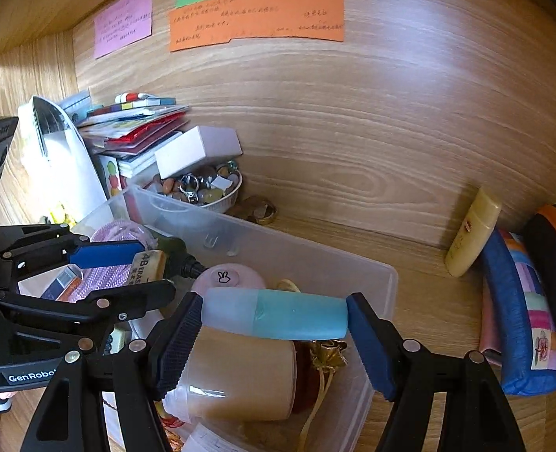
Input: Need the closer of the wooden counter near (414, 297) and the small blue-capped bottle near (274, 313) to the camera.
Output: small blue-capped bottle
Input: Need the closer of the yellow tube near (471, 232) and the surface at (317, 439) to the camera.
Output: surface at (317, 439)
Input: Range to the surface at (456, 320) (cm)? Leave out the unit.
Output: 17.9
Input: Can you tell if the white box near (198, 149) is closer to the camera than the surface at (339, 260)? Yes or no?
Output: No.
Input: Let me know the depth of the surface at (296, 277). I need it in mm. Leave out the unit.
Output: 183
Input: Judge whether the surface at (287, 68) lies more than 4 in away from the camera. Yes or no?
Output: Yes.
